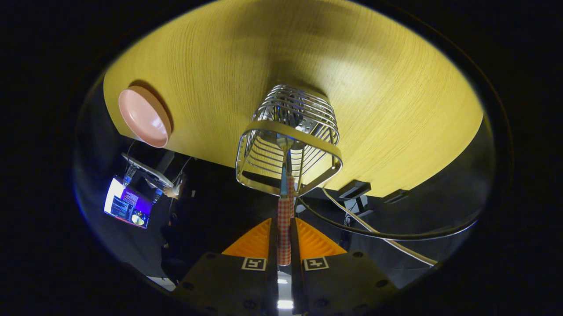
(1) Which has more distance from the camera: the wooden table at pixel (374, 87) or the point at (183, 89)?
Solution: The point at (183, 89) is further.
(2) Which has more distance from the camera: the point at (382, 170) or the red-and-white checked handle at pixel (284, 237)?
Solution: The point at (382, 170) is further.
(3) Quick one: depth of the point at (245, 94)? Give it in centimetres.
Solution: Around 16.8 centimetres.
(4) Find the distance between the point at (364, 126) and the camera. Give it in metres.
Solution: That's 0.173 metres.
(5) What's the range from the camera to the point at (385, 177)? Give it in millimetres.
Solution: 258 millimetres or so.
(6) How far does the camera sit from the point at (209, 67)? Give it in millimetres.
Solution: Roughly 128 millimetres.
